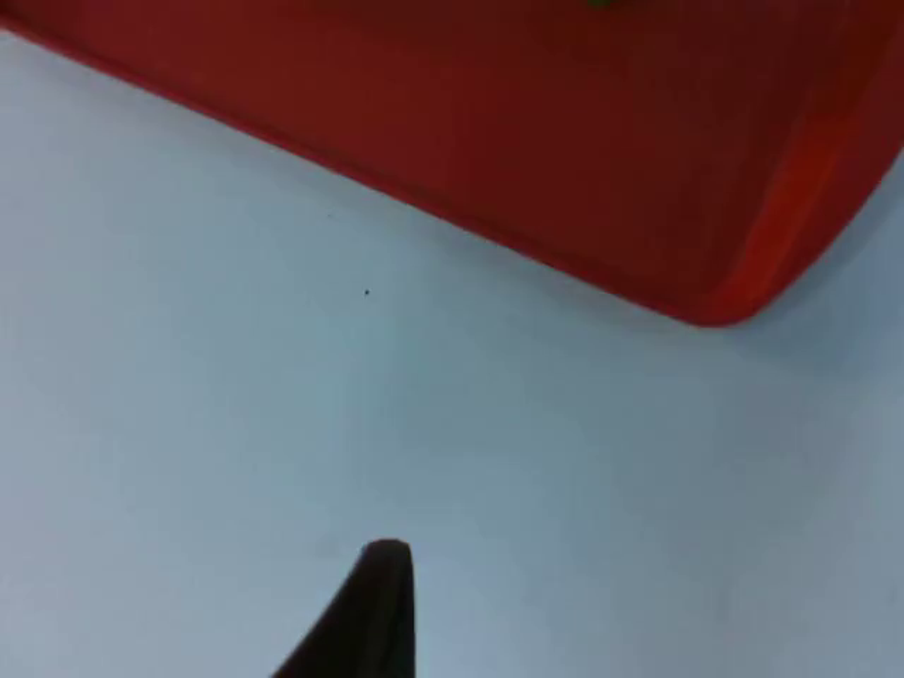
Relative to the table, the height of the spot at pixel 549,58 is 0 mm.
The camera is 326 mm above the table.
